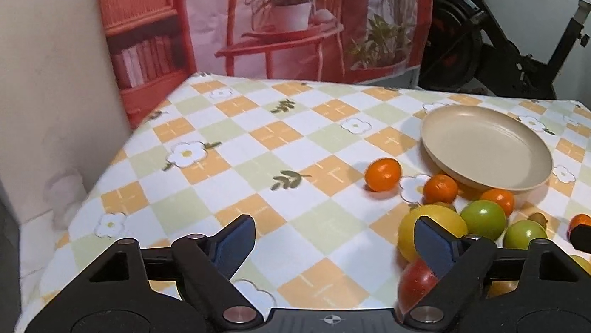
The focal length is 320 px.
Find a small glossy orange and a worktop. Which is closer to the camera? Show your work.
Small glossy orange: pixel (383, 173), depth ≈ 33.7 cm
Worktop: pixel (263, 165), depth ≈ 38.1 cm
Comparison: 33.7 < 38.1
Closer to the camera: small glossy orange
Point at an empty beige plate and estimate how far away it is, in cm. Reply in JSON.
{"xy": [487, 147], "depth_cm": 41.9}
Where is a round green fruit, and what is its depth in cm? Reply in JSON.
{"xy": [484, 220], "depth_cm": 26.7}
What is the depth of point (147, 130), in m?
0.430
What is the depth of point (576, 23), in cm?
88.3
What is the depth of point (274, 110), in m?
0.490
